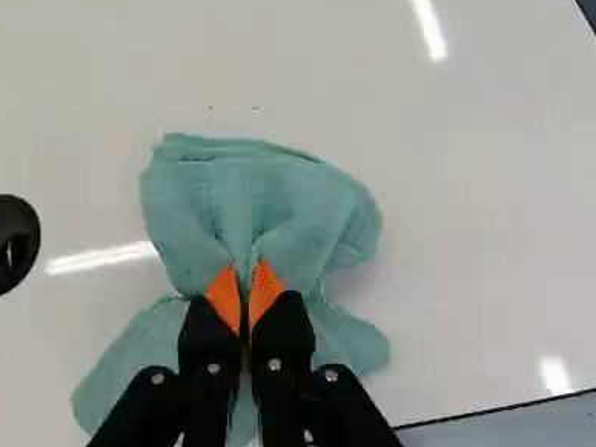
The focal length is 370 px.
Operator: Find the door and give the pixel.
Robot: I'd need a view that shows the door, and this one doesn't.
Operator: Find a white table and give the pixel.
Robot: (122, 36)
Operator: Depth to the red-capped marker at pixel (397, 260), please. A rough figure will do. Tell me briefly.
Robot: No red-capped marker in view, so I can't say.
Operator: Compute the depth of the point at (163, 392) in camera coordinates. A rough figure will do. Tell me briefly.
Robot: Its depth is about 116 mm.
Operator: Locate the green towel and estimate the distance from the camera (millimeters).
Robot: (258, 195), 198 mm
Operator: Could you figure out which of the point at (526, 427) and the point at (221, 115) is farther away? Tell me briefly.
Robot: Probably the point at (526, 427).
